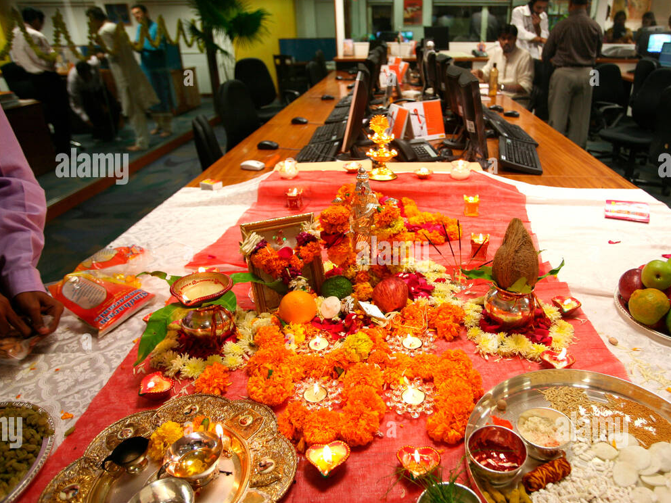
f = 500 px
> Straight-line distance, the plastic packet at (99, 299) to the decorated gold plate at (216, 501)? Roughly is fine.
0.52 m.
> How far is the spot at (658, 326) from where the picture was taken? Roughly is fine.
0.90 m.
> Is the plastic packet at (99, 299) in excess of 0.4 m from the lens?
Yes.
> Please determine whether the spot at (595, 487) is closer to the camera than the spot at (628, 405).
Yes.
